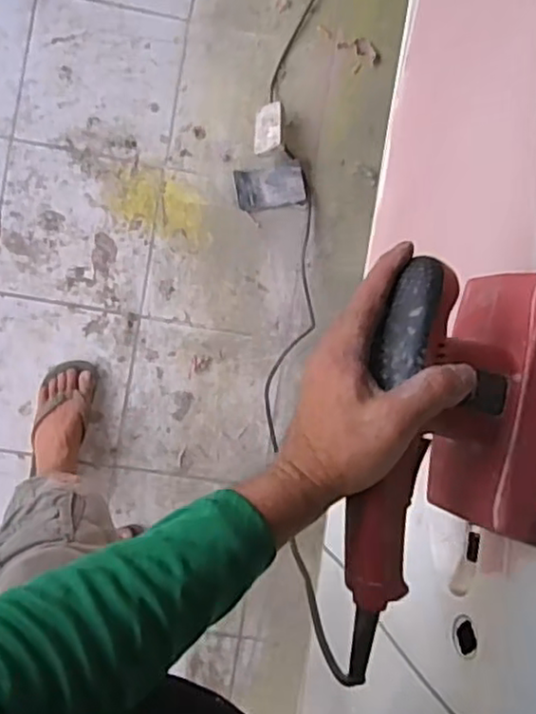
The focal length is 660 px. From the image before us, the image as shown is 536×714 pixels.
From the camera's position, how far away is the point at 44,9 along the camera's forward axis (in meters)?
1.306

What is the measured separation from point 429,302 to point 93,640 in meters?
0.272

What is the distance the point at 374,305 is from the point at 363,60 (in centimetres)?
117.8

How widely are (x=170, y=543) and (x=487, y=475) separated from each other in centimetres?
21.6

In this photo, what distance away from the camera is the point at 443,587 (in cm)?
58.2

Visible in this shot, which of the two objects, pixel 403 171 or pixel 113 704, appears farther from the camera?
pixel 403 171

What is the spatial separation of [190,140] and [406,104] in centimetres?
55.7

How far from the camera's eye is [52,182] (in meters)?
1.307

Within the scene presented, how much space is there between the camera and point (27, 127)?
1296 mm

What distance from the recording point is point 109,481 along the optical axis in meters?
1.339

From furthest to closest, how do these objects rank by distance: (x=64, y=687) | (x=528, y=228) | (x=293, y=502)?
(x=528, y=228), (x=293, y=502), (x=64, y=687)

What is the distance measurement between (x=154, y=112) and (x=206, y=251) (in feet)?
1.005

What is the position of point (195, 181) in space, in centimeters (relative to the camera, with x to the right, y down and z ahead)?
(-15.1, -36.4, 135.8)

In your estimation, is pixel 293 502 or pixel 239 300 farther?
pixel 239 300

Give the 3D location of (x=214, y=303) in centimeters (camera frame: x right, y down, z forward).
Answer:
(-11.2, -11.2, 136.4)

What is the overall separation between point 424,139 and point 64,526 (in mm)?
626

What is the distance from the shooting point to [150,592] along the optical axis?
35.7cm

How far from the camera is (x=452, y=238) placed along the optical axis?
665 millimetres

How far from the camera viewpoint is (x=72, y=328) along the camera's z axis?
1.319 meters

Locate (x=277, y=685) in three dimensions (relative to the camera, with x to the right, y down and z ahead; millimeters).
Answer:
(17, 678, 1378)

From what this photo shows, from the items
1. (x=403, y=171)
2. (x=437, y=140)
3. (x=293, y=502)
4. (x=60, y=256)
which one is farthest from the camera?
(x=60, y=256)

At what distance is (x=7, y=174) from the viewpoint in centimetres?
129.0

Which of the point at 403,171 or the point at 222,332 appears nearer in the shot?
the point at 403,171
